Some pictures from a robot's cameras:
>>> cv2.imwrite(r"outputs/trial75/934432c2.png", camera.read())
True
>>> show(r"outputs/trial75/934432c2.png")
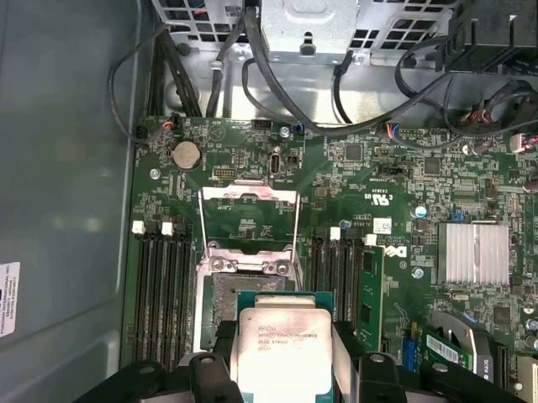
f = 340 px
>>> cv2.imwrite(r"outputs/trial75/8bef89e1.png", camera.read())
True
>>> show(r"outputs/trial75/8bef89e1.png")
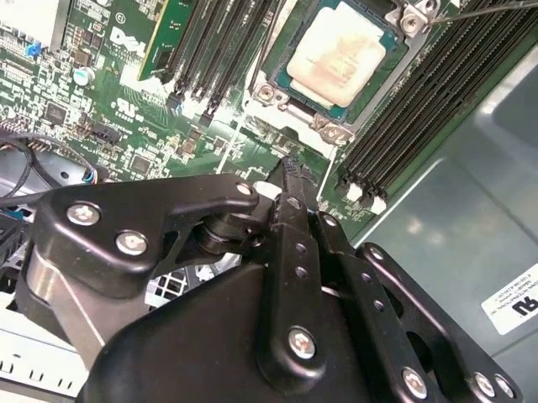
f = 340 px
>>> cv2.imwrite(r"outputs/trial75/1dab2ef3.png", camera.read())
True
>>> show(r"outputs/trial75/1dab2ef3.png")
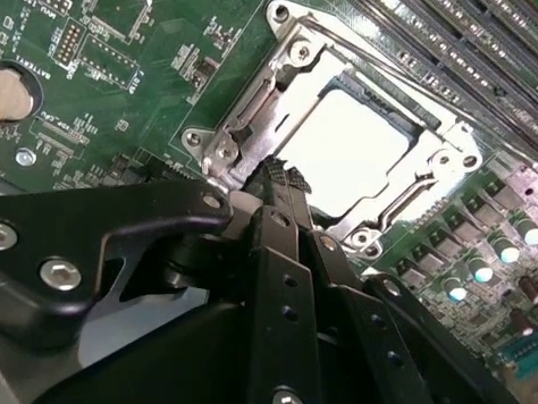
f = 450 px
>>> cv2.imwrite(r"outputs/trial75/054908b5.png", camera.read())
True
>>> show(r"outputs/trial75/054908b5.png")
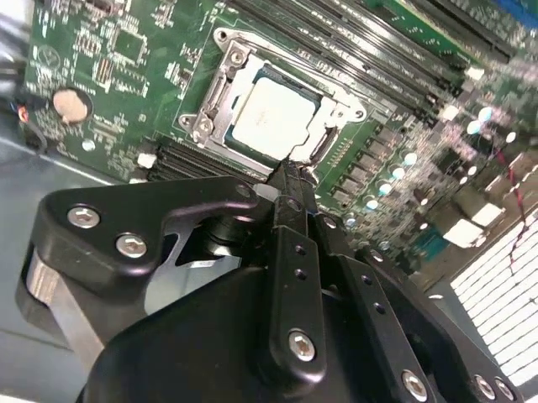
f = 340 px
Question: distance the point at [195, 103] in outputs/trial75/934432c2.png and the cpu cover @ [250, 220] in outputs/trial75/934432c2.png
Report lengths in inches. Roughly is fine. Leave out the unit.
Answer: 4

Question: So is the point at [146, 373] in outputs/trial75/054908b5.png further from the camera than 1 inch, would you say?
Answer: yes

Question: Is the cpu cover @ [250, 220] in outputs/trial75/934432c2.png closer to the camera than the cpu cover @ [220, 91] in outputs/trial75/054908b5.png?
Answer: no

